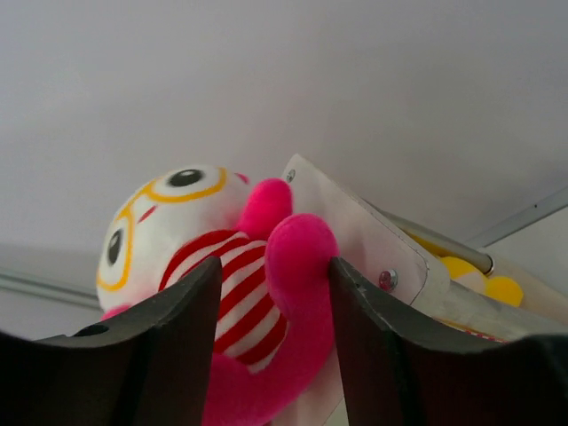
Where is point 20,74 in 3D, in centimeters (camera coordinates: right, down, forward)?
(-25.8, -13.9, 33.7)

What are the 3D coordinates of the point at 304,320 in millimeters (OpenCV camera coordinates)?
(10, 49, 162)

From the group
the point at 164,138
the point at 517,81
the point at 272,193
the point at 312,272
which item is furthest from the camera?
the point at 164,138

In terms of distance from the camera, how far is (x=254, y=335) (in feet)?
0.51

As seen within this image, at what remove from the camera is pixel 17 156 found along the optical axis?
0.42m

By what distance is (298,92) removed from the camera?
34.2 centimetres

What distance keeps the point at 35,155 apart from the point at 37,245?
8.67 inches

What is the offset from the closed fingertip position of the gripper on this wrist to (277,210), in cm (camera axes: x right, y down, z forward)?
(0.0, -2.3, 3.2)

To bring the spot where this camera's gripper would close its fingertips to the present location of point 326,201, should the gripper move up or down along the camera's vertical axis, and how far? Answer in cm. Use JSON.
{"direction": "up", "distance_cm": 3.0}

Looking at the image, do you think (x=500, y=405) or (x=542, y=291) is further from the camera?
(x=542, y=291)

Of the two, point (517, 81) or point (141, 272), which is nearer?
point (141, 272)

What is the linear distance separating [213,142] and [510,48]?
0.988ft

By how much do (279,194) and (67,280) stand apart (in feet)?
2.12

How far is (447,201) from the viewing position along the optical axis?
0.46 meters

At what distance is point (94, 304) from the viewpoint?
0.68 meters

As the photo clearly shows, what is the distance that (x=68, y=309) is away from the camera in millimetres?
658

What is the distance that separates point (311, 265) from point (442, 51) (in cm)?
26.4

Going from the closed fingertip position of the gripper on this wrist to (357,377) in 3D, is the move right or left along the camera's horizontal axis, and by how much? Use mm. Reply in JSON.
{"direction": "right", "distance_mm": 25}

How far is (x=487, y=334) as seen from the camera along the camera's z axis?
0.635 ft

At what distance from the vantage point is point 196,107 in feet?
1.18

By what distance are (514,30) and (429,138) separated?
0.395 feet

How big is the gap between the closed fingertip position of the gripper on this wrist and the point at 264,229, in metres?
0.04

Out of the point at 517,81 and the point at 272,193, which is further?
the point at 517,81

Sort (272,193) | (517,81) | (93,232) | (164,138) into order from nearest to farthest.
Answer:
1. (272,193)
2. (517,81)
3. (164,138)
4. (93,232)

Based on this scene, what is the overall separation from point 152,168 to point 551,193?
0.51 metres

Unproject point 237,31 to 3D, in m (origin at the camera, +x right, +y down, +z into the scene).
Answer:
(-0.040, -0.160, 0.299)

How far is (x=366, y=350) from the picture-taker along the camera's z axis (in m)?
0.09
